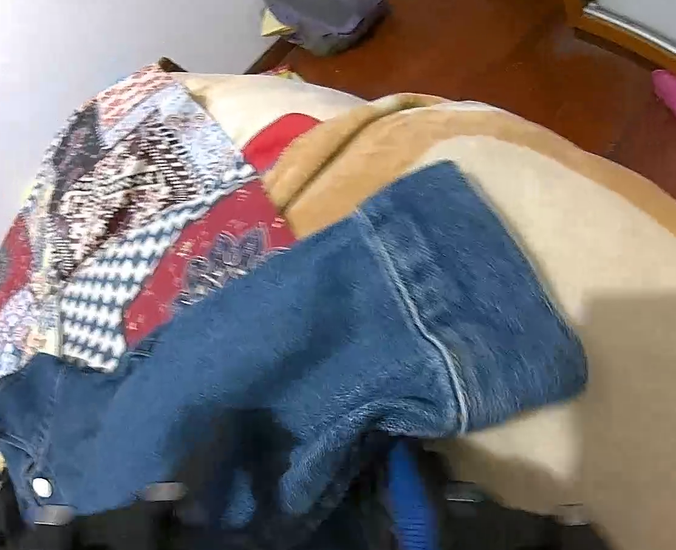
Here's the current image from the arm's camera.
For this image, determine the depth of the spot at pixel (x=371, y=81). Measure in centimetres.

Around 96.9 cm.

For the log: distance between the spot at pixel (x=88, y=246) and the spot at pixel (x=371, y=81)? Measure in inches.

Around 34.5 in.

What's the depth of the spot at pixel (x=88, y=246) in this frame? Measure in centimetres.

Around 38.0 cm.

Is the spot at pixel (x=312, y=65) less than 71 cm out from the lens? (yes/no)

No.

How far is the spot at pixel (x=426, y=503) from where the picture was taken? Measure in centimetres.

Around 6.6 cm.

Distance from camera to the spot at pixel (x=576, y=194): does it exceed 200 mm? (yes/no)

No.

